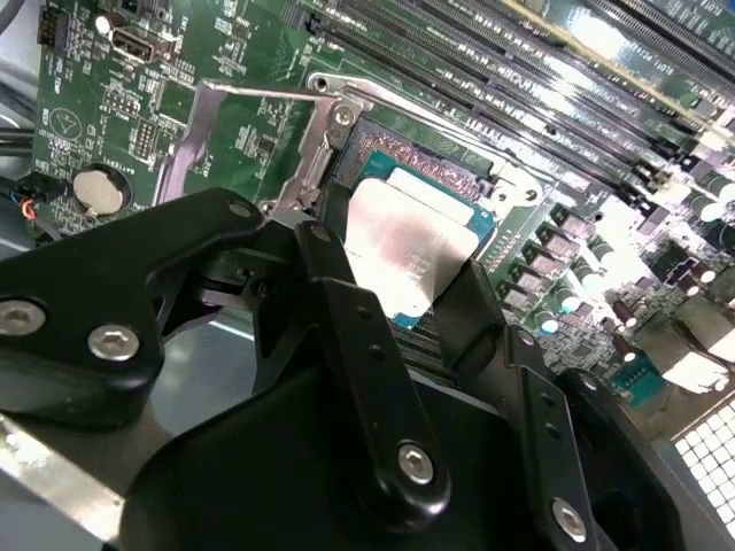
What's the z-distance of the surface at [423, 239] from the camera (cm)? 14.3
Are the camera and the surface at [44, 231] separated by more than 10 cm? Yes
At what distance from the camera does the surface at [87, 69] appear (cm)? 16.7
